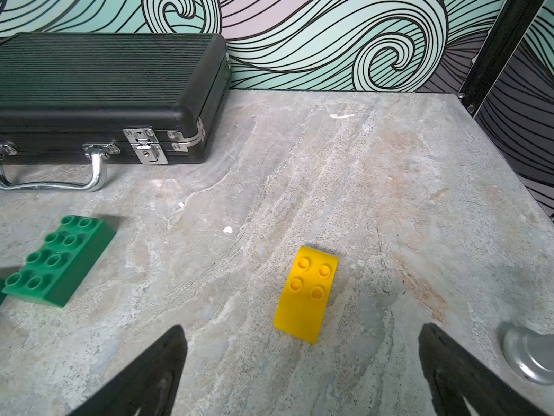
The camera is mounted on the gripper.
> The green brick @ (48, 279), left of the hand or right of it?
Left.
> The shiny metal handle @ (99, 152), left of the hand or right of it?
Left.
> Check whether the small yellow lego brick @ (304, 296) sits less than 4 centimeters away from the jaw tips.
No.
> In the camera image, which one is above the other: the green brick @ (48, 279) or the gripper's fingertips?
The green brick @ (48, 279).
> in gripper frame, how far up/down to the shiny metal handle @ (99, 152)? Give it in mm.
27 millimeters up.
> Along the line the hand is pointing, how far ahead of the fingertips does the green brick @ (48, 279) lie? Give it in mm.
About 66 millimeters.
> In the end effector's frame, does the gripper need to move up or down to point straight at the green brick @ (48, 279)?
Down.
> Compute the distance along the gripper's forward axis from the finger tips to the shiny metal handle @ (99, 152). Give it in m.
About 0.170 meters.
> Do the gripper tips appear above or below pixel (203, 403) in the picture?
Above.
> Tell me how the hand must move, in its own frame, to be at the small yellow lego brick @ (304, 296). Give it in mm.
4 millimeters to the right, then 41 millimeters down, then 59 millimeters forward.
